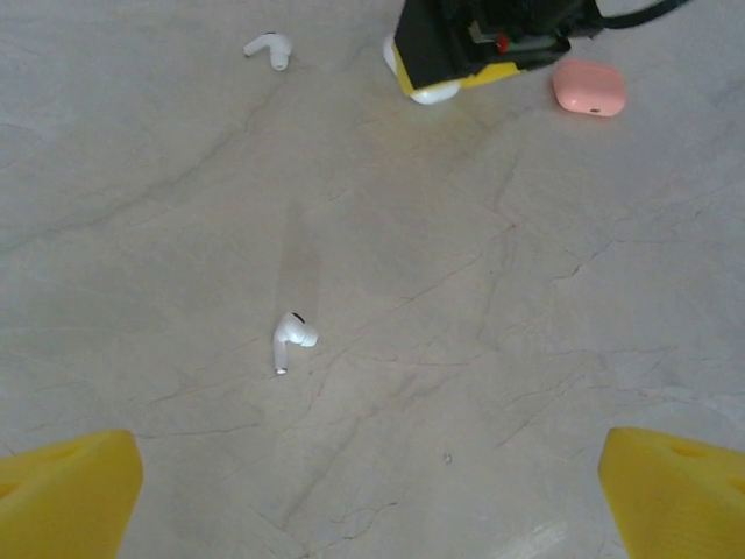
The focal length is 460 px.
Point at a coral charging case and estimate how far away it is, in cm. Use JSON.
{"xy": [588, 87], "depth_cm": 35.6}
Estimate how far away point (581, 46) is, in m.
0.402
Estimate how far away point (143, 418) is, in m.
0.225
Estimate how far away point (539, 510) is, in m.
0.257
